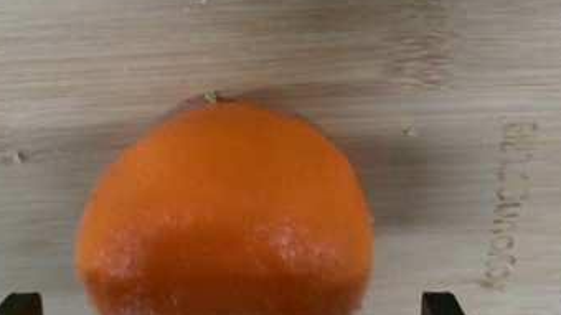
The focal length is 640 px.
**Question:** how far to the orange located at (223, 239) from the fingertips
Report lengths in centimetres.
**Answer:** 3.5

